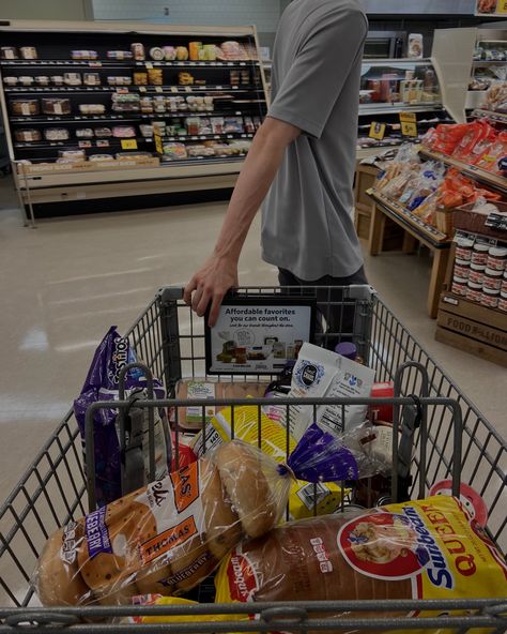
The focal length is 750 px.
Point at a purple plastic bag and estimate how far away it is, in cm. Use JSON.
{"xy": [106, 418], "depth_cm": 102.5}
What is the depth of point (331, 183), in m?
1.522
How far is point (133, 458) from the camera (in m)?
1.011
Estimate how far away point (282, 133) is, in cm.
134.7
